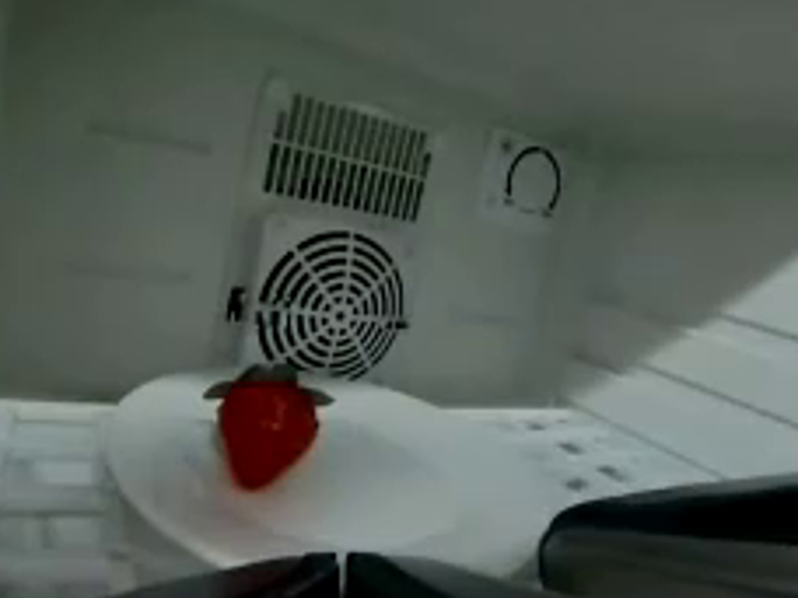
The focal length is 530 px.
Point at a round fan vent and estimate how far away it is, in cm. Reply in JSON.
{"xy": [330, 302], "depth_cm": 24.3}
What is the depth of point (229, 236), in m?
0.226
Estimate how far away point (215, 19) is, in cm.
20.0
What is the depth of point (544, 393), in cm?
33.0
